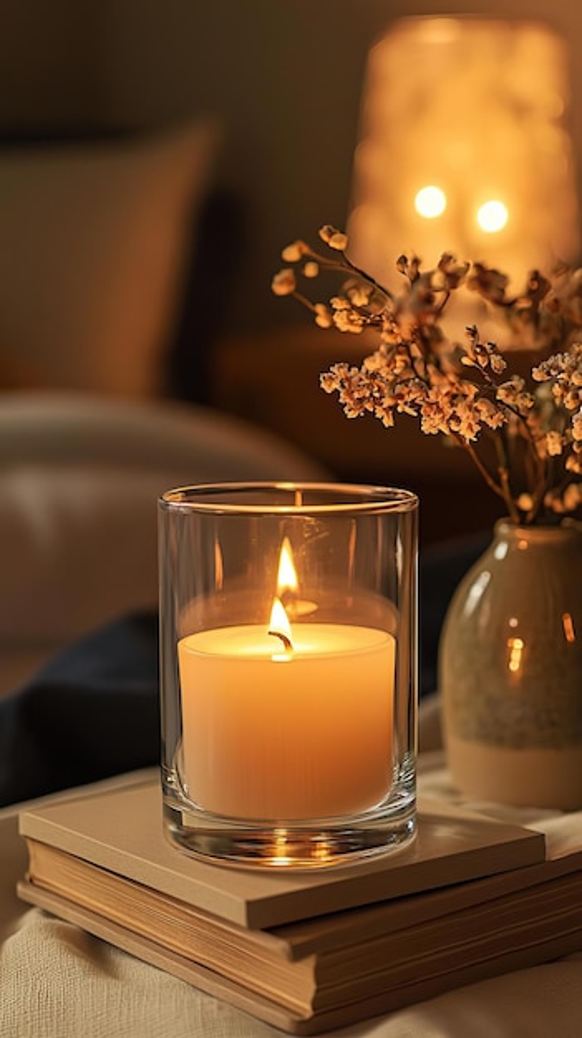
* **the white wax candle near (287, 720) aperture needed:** 61 mm.
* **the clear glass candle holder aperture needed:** 74 mm.
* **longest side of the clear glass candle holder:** 112 mm.
